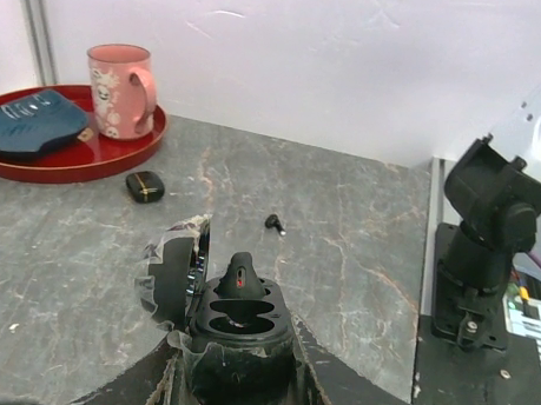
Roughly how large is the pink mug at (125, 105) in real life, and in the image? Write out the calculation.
Actual span ≈ 13.3 cm
Edge pixels: (118, 45), (129, 139)
Apparent span = √((129 − 118)² + (139 − 45)²) = 95 px
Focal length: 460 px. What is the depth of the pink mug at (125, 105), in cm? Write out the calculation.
Distance from the camera = focal length × actual span ÷ apparent span = 460 × 13.3 ÷ 95 = 64.4 cm
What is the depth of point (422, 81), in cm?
68.6
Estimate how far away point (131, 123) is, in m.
0.68
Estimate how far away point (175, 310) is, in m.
0.13
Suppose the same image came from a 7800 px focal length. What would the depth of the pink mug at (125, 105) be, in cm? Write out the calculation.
Distance from the camera = focal length × actual span ÷ apparent span = 7800 × 13.3 ÷ 95 = 1092.0 cm
